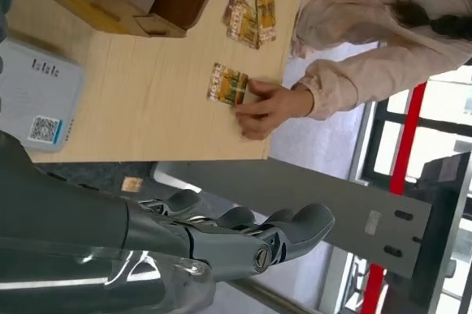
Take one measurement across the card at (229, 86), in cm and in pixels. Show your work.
True size ~ 5.4 cm
Edges: (224, 103), (234, 70)
Size in pixels = sqrt((234 - 224)**2 + (103 - 70)**2) = 34 px
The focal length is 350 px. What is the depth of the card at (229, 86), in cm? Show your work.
Depth = focal length * true size / size in pixels = 350 * 5.4 / 34 = 55.6 cm
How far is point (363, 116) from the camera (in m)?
3.27
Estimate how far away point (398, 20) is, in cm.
76.3
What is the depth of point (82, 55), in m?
0.34
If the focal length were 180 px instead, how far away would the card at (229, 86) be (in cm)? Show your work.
Depth = focal length * true size / size in pixels = 180 * 5.4 / 34 = 28.6 cm
